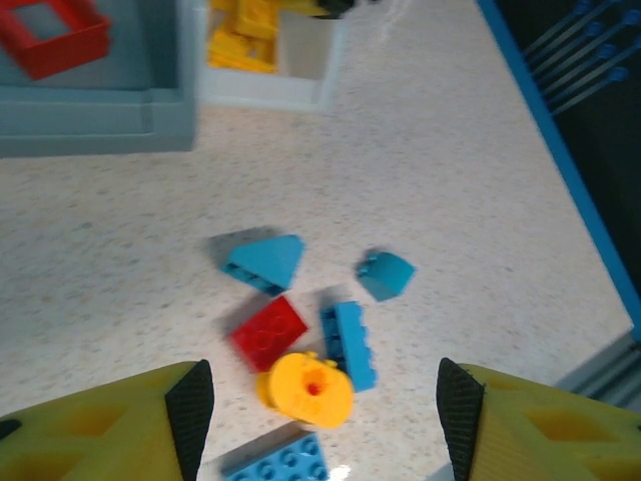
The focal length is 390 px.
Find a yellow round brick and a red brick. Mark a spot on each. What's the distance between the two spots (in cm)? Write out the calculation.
Yellow round brick: at (310, 389), depth ≈ 25.7 cm
Red brick: at (268, 333), depth ≈ 26.7 cm
Offset across the image ≈ 4.5 cm
Depth offset = 26.7 − 25.7 = 1.0 cm
Total distance = √(offset across the image² + depth offset²) = √(4.5² + 1.0²) = 4.6 cm
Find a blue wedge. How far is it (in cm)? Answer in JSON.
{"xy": [265, 263], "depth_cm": 27.2}
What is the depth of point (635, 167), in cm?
52.3
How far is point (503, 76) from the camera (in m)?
0.563
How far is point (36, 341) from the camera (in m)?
0.226
